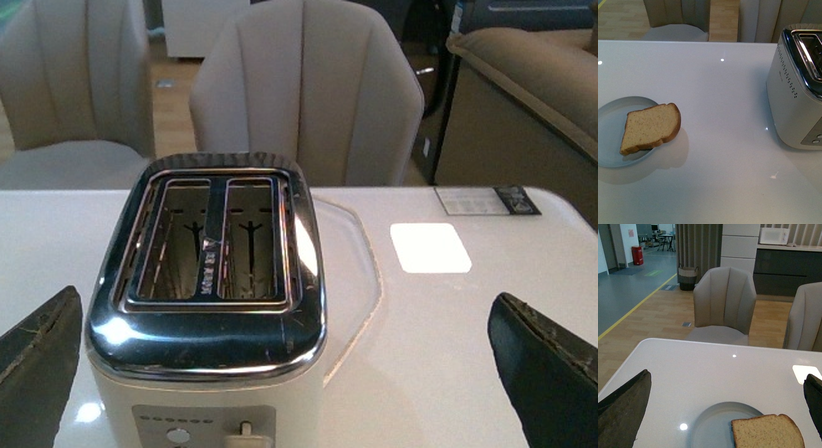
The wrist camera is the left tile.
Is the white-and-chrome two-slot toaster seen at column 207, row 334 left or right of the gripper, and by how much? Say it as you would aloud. left: three centimetres
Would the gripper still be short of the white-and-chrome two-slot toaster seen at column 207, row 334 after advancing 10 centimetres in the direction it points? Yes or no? yes
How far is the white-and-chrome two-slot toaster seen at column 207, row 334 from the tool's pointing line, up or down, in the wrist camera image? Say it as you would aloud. down: fourteen centimetres
